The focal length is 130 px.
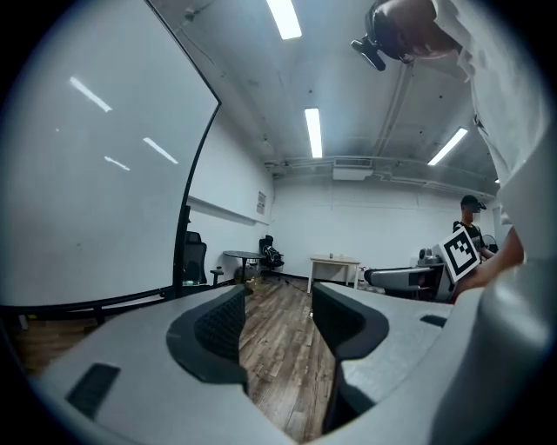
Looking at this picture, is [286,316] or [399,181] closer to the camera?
[286,316]

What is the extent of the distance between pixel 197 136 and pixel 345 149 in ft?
12.109

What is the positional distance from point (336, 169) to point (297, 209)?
1.632 metres

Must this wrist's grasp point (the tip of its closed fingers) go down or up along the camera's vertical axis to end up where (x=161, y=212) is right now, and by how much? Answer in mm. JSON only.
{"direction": "up", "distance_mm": 86}

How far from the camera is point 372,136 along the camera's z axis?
2.387 meters

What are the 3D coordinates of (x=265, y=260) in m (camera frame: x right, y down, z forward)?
(-0.392, 1.052, 3.497)

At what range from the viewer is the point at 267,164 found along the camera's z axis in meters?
3.641

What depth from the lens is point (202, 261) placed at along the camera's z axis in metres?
1.567

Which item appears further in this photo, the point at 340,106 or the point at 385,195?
the point at 385,195

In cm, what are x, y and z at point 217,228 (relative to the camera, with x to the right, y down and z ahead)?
(-114.2, 11.3, 224.7)

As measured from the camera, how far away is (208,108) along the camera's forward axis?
47.1cm

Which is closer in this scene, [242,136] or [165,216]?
[165,216]

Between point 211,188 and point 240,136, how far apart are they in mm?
1433

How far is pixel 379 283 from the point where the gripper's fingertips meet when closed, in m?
0.154

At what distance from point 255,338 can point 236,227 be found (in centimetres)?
211.3

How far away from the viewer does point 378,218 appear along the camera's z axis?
327.3 centimetres

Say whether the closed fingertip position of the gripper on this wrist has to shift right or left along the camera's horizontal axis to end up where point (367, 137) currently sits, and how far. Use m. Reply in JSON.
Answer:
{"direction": "right", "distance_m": 2.074}

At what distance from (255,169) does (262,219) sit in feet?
4.609

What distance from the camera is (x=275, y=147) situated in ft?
10.147

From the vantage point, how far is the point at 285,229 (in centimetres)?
405.0

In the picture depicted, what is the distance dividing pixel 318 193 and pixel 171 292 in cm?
405.4

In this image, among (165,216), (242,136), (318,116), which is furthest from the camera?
(242,136)

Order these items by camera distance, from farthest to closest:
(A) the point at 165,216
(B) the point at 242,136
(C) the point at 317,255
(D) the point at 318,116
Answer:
(C) the point at 317,255 > (B) the point at 242,136 > (D) the point at 318,116 > (A) the point at 165,216

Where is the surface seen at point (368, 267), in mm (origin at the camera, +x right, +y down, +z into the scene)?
(2447, 1262, 3148)

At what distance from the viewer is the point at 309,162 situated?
333.5 centimetres

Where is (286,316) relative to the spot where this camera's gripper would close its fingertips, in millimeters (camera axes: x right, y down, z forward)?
(88, 1348, 1580)

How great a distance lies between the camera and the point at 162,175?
0.343 meters
